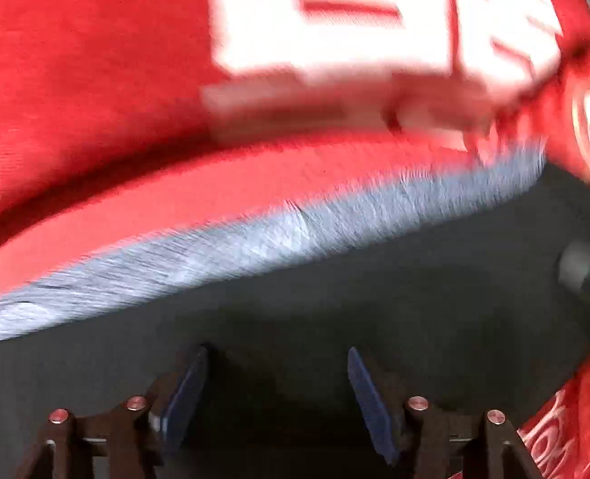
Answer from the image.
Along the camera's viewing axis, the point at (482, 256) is 177 millimetres out.
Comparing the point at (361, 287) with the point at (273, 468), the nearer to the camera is the point at (273, 468).
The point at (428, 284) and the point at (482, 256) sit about 63 millimetres from each other.
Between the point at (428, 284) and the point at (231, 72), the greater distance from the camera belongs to the point at (428, 284).
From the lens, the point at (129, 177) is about 185 millimetres away.
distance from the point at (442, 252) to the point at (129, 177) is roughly 236 millimetres
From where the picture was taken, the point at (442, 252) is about 174 millimetres away.
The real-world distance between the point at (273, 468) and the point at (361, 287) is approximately 113 millimetres.
